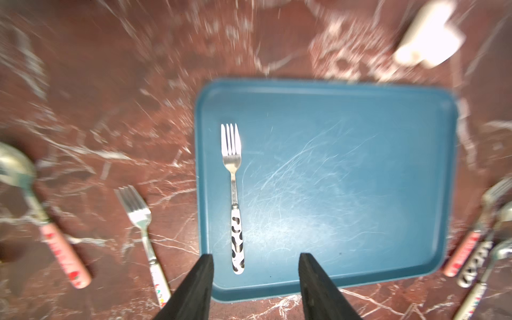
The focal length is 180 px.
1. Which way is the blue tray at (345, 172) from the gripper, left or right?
right
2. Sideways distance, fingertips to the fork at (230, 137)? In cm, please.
left by 3.2 centimeters
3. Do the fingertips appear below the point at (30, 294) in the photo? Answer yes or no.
no
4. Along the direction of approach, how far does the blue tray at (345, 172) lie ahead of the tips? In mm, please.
156 millimeters
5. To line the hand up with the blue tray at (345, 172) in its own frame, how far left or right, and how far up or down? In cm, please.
right by 12.7 centimeters, down by 4.2 centimeters
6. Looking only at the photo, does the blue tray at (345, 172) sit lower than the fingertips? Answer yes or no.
no
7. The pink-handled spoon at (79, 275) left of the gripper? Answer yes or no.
yes
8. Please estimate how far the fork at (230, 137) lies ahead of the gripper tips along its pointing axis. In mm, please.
148 millimeters
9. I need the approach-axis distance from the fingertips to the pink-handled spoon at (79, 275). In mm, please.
68 millimeters
